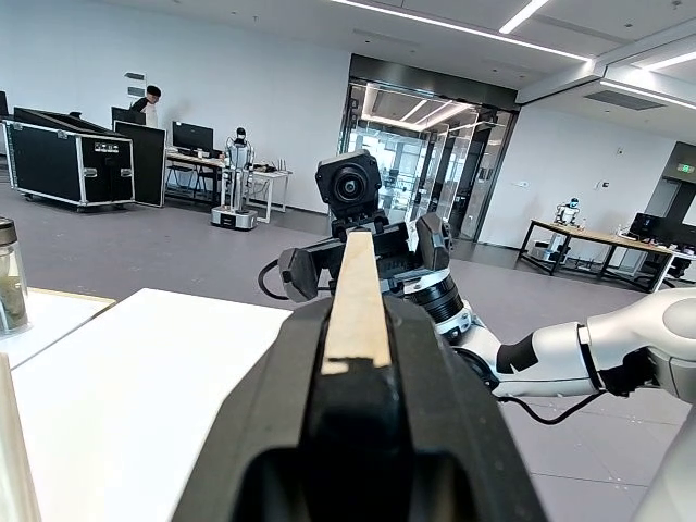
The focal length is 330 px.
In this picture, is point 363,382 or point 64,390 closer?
point 363,382

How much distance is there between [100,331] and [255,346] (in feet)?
0.873

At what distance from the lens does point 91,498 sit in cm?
33.3

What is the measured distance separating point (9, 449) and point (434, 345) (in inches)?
10.02

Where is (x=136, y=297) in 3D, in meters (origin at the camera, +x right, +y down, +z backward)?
(-0.469, 0.026, -0.708)

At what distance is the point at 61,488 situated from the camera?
335 mm

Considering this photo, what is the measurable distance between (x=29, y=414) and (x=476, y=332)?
1.828ft

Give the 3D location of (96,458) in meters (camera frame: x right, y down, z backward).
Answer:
(-0.295, 0.197, -0.374)

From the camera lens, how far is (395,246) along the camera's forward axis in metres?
0.256

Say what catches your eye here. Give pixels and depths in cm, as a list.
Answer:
- held leg (357, 285): 9.8 cm

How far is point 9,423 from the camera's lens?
0.600 feet

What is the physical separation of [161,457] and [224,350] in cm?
22.1

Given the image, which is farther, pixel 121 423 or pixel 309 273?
pixel 121 423

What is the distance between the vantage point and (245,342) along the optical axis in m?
0.631

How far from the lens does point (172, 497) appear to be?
1.149 ft

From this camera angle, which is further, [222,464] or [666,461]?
[666,461]

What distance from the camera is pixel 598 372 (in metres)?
0.313

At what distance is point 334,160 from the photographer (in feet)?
0.831
